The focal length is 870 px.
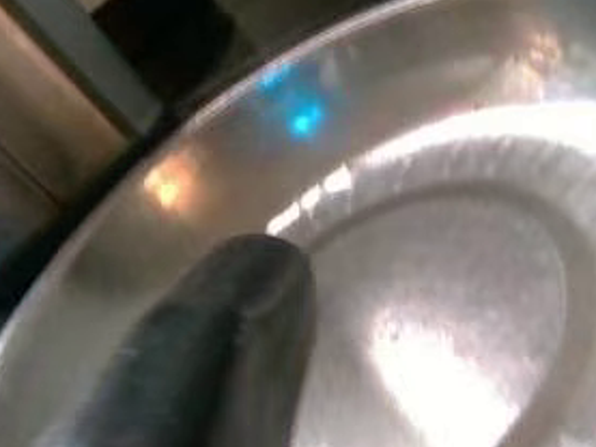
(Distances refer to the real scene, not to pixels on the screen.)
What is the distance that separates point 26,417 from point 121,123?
0.133 metres

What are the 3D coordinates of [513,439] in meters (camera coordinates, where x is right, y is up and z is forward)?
(0.039, -0.039, 0.150)

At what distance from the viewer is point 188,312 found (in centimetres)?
8.0

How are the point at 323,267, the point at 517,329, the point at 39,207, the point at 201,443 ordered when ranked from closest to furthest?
the point at 201,443 < the point at 517,329 < the point at 323,267 < the point at 39,207

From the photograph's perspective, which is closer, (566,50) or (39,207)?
(566,50)

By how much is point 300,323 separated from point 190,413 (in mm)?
28

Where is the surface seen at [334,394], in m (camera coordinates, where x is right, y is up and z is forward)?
(0.008, -0.037, 0.186)

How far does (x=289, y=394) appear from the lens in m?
0.088

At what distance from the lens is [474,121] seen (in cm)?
21.6

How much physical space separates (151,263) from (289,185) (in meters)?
0.042

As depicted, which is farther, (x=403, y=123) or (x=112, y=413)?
(x=403, y=123)

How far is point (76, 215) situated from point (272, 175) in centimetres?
10.5

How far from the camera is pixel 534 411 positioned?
15.2cm

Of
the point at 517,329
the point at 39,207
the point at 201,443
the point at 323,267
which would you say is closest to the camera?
the point at 201,443

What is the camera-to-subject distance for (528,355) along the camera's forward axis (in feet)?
0.533

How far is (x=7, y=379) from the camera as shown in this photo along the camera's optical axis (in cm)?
21.8

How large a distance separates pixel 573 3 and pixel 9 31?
0.186 metres

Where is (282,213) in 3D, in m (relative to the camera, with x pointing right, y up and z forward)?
(-0.004, 0.003, 0.240)

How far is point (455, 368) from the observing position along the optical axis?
171mm

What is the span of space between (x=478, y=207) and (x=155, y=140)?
16.1 cm

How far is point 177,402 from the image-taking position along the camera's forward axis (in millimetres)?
67

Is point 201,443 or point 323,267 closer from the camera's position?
point 201,443

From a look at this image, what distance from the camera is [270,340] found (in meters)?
0.082
